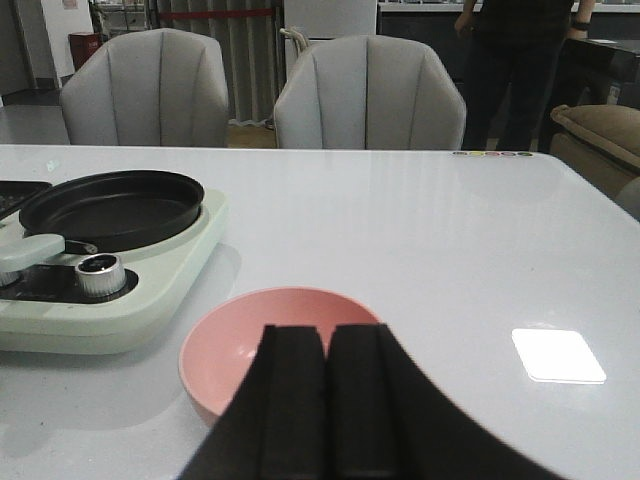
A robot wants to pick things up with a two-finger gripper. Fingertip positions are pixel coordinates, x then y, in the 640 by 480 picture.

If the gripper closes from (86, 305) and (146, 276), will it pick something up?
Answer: No

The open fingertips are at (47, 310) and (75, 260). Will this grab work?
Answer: No

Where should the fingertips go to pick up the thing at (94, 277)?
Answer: [[61, 289], [140, 274]]

